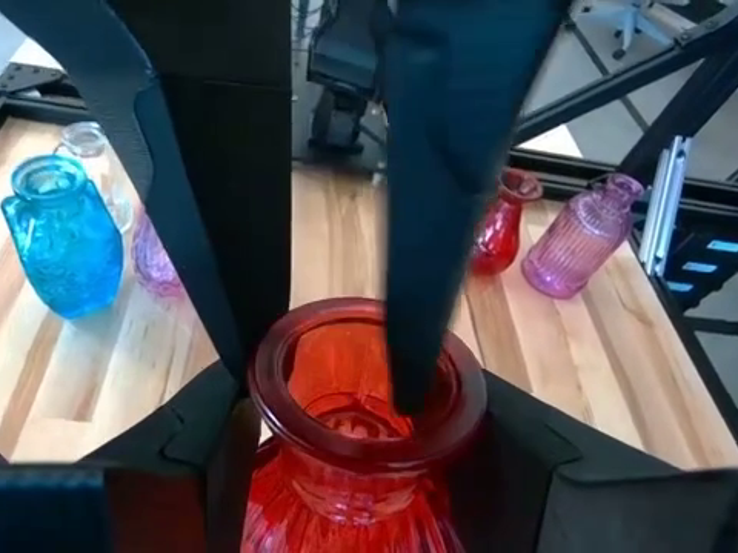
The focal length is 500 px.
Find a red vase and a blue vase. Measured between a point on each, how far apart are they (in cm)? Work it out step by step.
Red vase: pixel (348, 486), depth ~ 7.3 cm
Blue vase: pixel (57, 215), depth ~ 33.2 cm
Offset across the image ~ 18.7 cm
Depth offset = 33.2 - 7.3 = 25.9 cm
Total distance = sqrt(offset across the image**2 + depth offset**2) = sqrt(18.7**2 + 25.9**2) = 31.9 cm
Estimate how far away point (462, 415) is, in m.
0.076
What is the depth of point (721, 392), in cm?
46.9
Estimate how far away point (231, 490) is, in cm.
7.7
